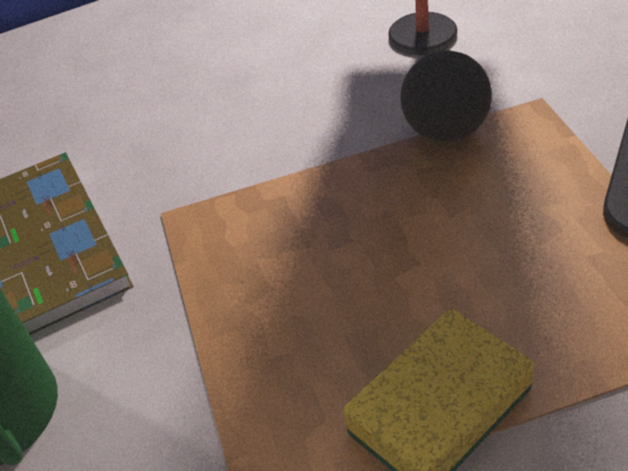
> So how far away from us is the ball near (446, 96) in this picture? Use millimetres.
569 millimetres
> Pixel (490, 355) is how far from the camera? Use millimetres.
449 millimetres
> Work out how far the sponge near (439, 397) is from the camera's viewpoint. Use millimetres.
435 millimetres
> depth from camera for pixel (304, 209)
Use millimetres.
585 millimetres
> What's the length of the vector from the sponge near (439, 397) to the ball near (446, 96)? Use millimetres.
229 millimetres
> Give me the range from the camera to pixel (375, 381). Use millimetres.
446 millimetres
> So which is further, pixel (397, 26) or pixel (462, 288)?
Pixel (397, 26)
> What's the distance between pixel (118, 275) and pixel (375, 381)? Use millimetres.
201 millimetres
